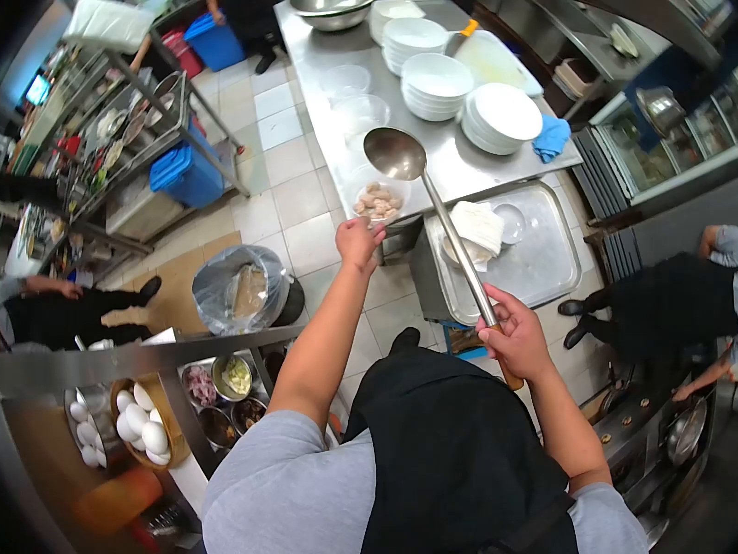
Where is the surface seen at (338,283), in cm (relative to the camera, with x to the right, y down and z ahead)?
(-5.4, 1.1, 49.8)

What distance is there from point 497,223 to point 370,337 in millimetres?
1067

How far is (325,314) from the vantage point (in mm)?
462

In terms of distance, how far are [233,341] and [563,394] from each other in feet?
2.337

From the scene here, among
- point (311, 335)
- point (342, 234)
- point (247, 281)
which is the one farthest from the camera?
point (247, 281)

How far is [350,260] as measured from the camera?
0.514 metres

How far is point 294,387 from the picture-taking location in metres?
0.394

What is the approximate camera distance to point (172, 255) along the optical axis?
66.99 inches

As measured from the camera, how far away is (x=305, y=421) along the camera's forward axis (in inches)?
12.22

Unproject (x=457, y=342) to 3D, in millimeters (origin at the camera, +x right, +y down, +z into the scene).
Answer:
(361, 269, 1103)

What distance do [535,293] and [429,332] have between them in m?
0.798

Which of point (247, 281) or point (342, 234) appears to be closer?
point (342, 234)

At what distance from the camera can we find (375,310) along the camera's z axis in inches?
60.73

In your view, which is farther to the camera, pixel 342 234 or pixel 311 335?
pixel 342 234

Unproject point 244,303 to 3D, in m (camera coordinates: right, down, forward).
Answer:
(-0.594, 0.124, 1.264)

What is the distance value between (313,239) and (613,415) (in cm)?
198.1

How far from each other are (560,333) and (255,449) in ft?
5.774

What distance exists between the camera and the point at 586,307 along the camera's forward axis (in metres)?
1.375

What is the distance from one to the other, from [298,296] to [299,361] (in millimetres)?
1121

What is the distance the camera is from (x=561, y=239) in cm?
72.5

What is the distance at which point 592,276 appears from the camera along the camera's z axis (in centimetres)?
145.0

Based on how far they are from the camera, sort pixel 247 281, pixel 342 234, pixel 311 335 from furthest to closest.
pixel 247 281 → pixel 342 234 → pixel 311 335
